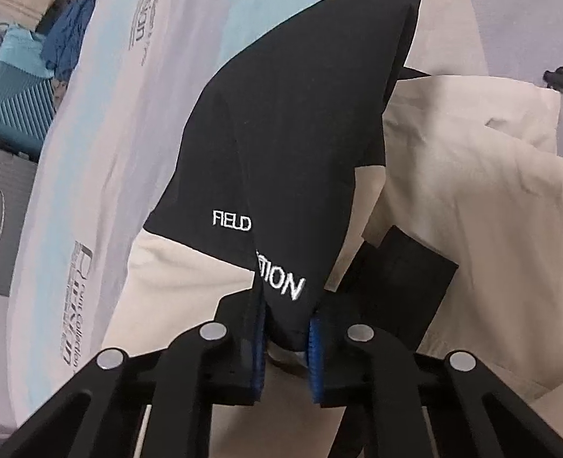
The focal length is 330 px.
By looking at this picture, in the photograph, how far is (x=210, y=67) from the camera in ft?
1.131

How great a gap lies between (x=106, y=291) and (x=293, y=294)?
1.151 ft

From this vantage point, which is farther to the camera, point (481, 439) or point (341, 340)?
point (341, 340)

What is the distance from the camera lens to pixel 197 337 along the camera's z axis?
0.252ft

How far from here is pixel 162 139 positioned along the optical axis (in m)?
0.362

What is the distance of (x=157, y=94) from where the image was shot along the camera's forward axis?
39.2 cm

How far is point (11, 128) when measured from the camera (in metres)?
0.660

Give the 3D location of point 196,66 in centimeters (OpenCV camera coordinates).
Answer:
(-10.5, -19.5, 35.9)

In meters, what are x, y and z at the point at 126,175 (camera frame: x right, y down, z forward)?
(-0.201, -0.064, 0.390)

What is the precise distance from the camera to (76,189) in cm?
48.3

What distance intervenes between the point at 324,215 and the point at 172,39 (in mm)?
435

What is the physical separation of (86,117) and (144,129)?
0.258 m

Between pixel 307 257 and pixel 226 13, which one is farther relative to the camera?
pixel 226 13

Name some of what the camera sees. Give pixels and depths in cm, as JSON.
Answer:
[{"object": "teal suitcase", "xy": [11, 104], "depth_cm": 64.5}]

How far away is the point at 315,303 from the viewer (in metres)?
0.094

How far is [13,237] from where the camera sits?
722 millimetres

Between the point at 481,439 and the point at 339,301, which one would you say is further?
the point at 339,301
